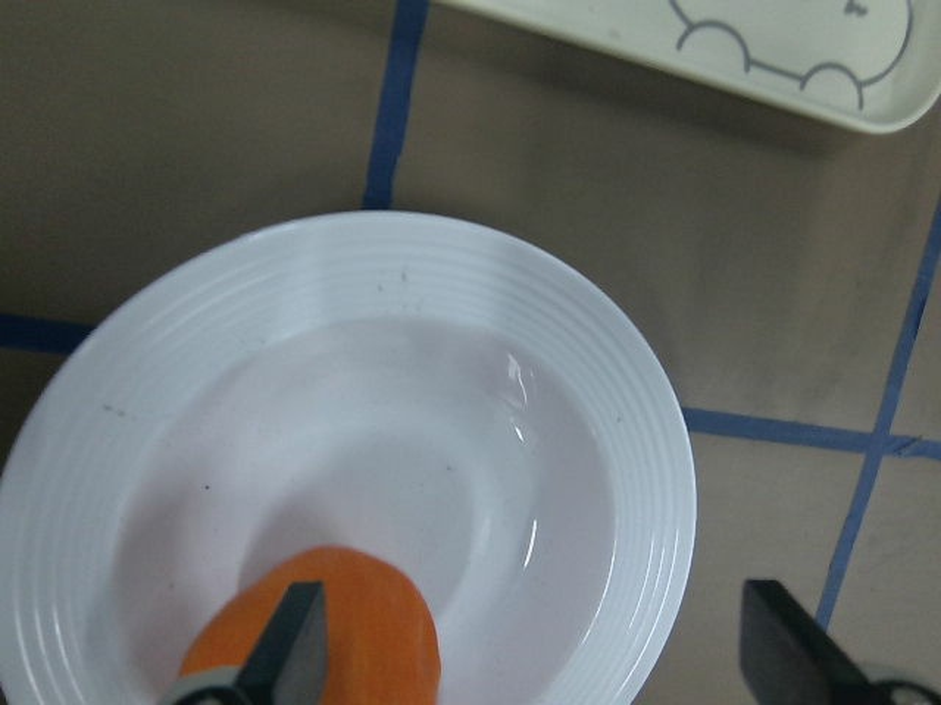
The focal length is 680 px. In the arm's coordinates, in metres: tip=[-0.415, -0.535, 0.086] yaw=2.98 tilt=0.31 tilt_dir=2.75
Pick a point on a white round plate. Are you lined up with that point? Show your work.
White round plate: at (403, 388)
Where the gripper would land: (437, 474)
Offset right in the image ≈ -0.013 m
Offset up in the image ≈ 0.033 m
Image right, in the arm's axes = (cos(yaw), sin(yaw)) = (cos(2.98), sin(2.98)) = (-0.987, 0.161)
Image up, in the arm's axes = (-sin(yaw), cos(yaw)) = (-0.161, -0.987)
Move = offset right · image right + offset up · image up = -0.013 · (-0.987, 0.161) + 0.033 · (-0.161, -0.987) = (0.008, -0.035) m
Target = tip + move = (-0.415, -0.535) + (0.008, -0.035) = (-0.407, -0.570) m
Distance to move = √(0.008² + (-0.035)²) = 0.036 m
Lined up (within 0.02 m)? 0.036 ≥ 0.02, so no
